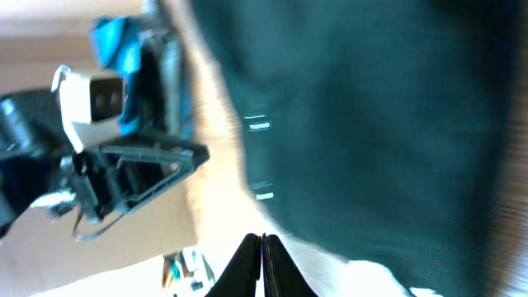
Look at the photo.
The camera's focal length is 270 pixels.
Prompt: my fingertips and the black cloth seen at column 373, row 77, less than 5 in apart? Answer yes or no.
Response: Yes.

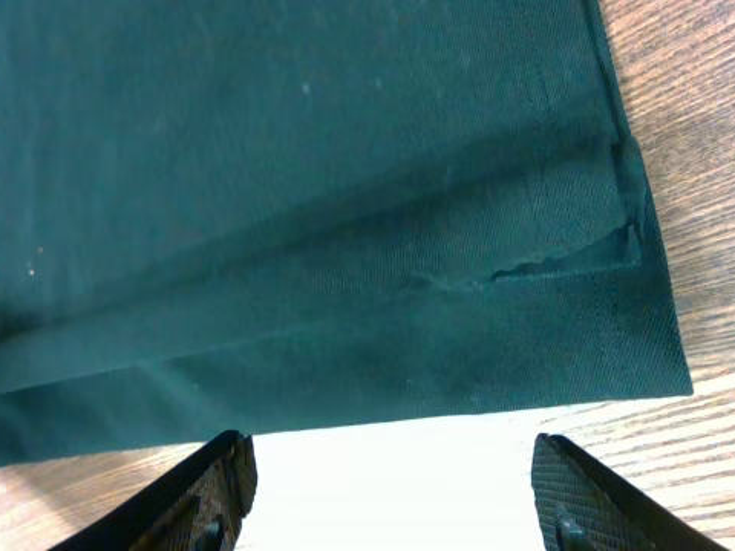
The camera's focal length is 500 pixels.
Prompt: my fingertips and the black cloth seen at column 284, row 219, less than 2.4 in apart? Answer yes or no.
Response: No.

